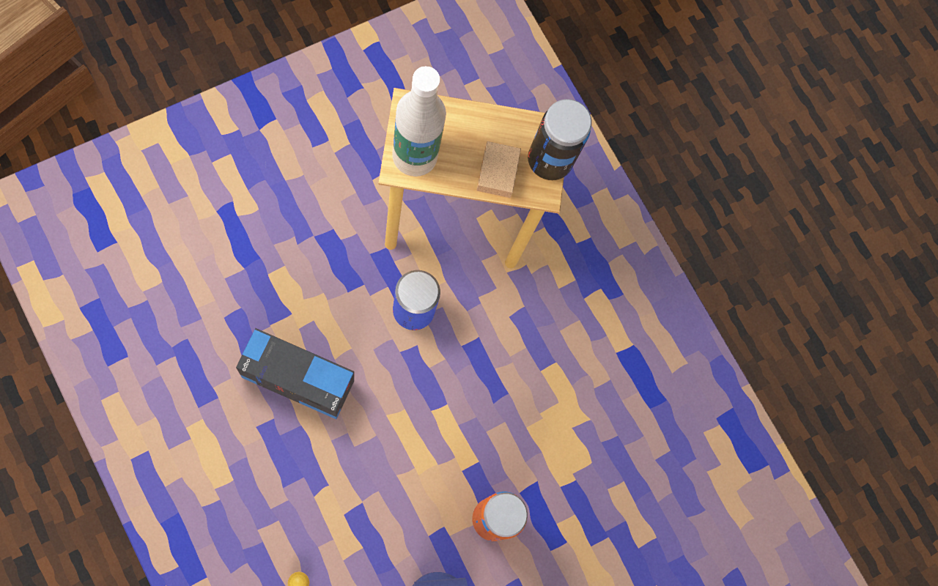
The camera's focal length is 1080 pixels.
Q: Along the viewing direction, how far away is the can at [415, 299]?
A: 1.57 m
Q: whats closer to the camera the spot at pixel [654, 184] or the spot at pixel [396, 97]
A: The spot at pixel [396, 97]
Q: The box at [295, 373] to the can at [415, 299], how far?
A: 0.20 m
Q: How far away from the viewer does the box at [295, 373] sit?
A: 1.56 m
Q: If you measured from the camera, would the jar at [500, 516] or the spot at pixel [413, 262] be closer?
A: The jar at [500, 516]
Q: Using depth, how far is the spot at pixel [654, 184] from the jar at [500, 516]?
A: 1.30 m
